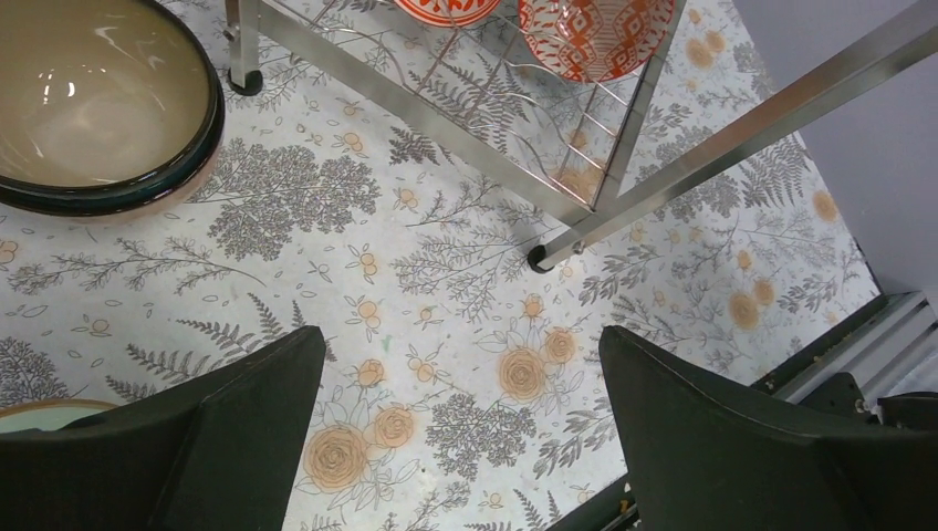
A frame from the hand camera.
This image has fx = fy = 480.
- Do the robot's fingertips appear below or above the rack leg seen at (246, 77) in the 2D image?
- In the 2D image, the robot's fingertips are below the rack leg seen at (246, 77).
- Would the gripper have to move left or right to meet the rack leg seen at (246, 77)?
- I'd say left.
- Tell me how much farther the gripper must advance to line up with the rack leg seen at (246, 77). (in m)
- About 0.238 metres.
